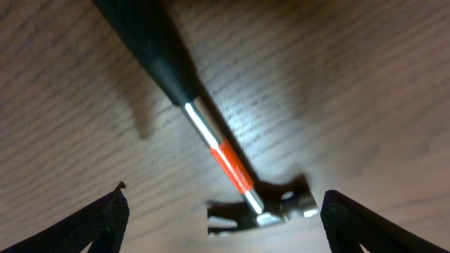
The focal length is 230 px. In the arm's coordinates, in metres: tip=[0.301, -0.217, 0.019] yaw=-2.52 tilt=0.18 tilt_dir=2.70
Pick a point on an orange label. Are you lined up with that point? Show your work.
Orange label: at (226, 157)
Spot straight below the gripper: (218, 170)
Gap right in the picture ≈ 0.004 m
Gap up in the picture ≈ 0.008 m
Picture right, in the arm's axes = (cos(yaw), sin(yaw)) = (cos(-2.52), sin(-2.52)) = (-0.813, -0.582)
Picture up, in the arm's axes = (-sin(yaw), cos(yaw)) = (0.582, -0.813)
Move = gap right × picture right + gap up × picture up = 0.004 × (-0.813, -0.582) + 0.008 × (0.582, -0.813) = (0.001, -0.009) m
Target = tip + move = (0.301, -0.217) + (0.001, -0.009) = (0.302, -0.226) m
Distance to move = √(0.001² + (-0.009)²) = 0.009 m
Lined up (within 0.02 m)? 0.009 < 0.02, so yes
